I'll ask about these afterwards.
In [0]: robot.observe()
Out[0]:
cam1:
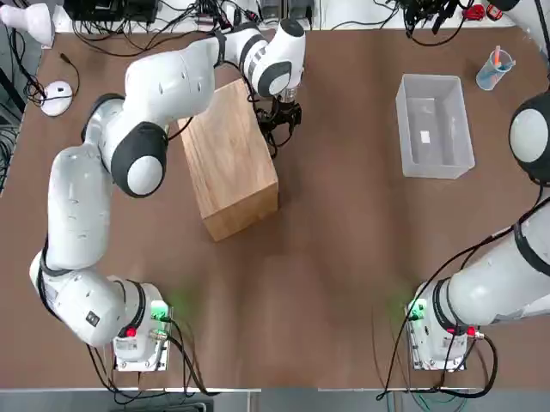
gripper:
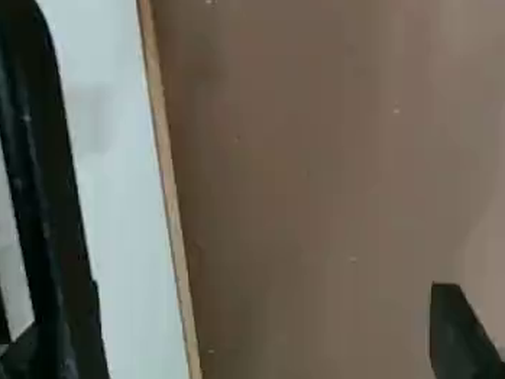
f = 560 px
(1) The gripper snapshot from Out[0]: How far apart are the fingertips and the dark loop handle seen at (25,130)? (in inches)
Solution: 3.5
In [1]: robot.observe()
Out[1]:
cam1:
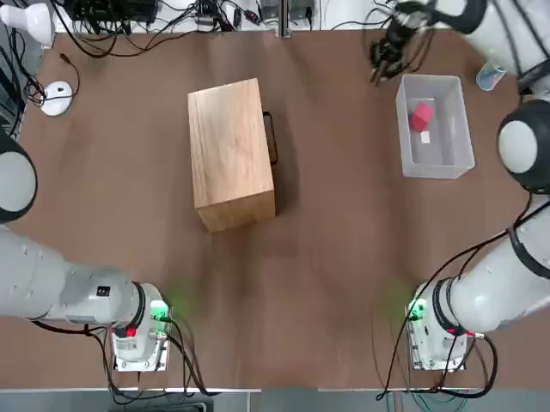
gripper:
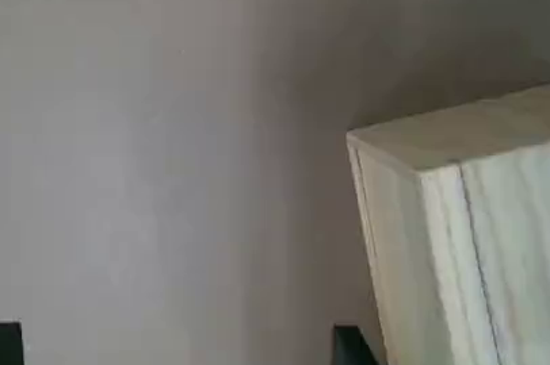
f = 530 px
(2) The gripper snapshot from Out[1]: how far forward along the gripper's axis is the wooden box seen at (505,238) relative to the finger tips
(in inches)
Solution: 8.0
